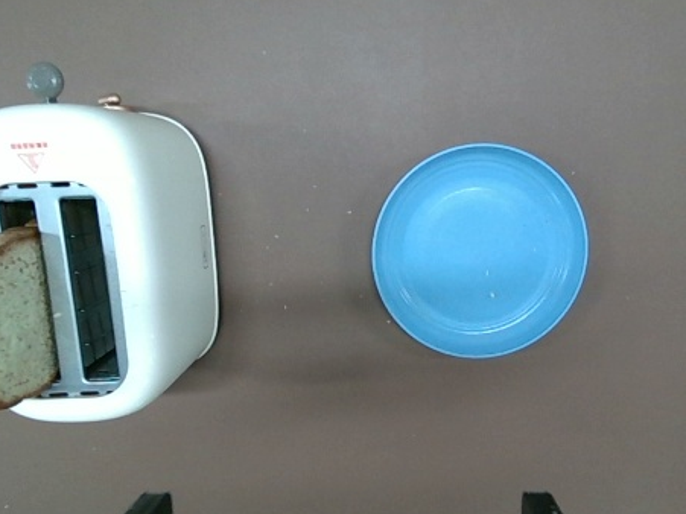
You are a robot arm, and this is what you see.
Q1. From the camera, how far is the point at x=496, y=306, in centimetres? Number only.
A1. 55.6

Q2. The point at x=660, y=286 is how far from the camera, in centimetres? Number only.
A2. 55.1

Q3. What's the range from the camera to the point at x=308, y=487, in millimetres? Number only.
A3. 604

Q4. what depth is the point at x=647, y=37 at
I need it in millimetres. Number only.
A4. 517

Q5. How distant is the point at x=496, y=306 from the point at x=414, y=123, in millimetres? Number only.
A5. 188

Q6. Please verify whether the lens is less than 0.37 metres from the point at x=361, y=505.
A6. no

